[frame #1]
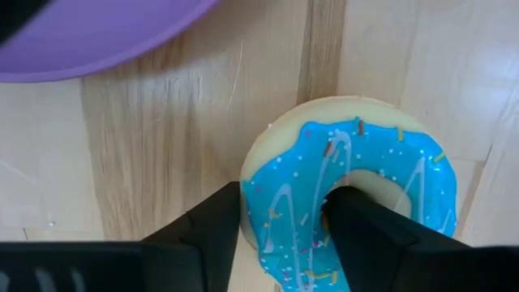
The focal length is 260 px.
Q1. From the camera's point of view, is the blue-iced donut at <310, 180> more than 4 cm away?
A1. yes

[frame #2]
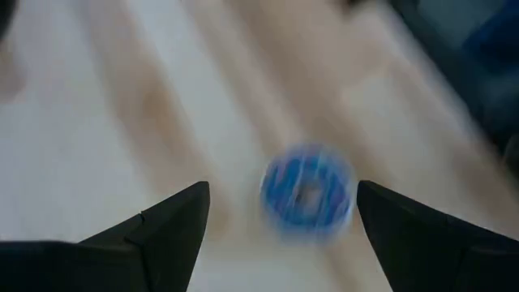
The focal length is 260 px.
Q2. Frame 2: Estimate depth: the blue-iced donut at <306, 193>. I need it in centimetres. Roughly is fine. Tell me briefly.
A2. 12 cm from the camera.

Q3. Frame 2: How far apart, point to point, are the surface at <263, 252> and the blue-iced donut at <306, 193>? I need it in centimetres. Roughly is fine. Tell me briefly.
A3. Just about 4 cm.

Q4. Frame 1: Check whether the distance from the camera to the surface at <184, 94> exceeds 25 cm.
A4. no

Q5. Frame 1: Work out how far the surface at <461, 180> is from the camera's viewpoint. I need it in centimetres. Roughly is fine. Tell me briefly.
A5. Depth: 12 cm.

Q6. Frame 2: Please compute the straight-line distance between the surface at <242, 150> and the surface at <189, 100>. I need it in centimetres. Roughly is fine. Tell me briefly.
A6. Roughly 4 cm.

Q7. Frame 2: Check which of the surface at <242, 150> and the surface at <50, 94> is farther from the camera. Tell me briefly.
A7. The surface at <50, 94> sits farther back.

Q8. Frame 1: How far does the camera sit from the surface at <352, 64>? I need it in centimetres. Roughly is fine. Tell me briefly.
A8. It's about 11 cm away.

